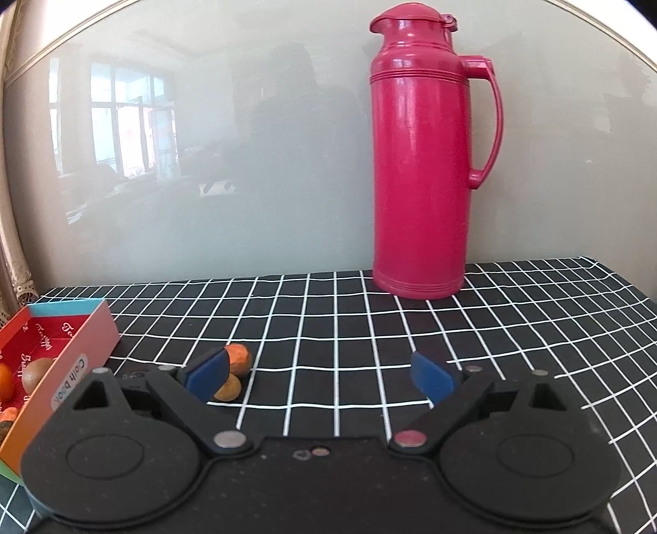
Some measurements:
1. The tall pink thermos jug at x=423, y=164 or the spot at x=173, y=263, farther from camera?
My answer is the spot at x=173, y=263.
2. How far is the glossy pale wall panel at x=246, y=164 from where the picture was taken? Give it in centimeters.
Approximately 43.0 cm.
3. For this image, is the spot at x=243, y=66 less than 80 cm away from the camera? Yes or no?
Yes.
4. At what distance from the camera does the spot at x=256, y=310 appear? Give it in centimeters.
Approximately 37.8 cm.
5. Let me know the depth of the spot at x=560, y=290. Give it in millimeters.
It's roughly 358 mm from the lens.
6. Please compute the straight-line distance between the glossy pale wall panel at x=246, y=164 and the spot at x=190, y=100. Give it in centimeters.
14.7 cm or so.
